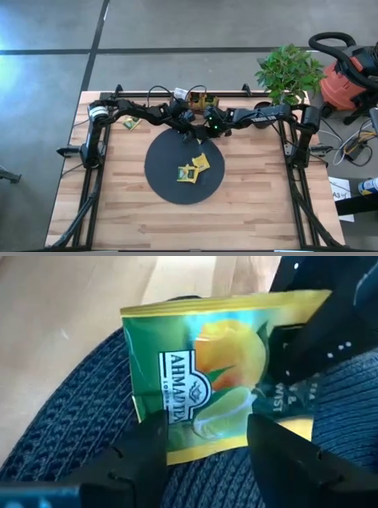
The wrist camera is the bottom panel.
What distance is the printed fruit label located at <204, 372> from the robot's fingertips, in millimeters? A rough figure will do. Return JSON.
=> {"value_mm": 22}
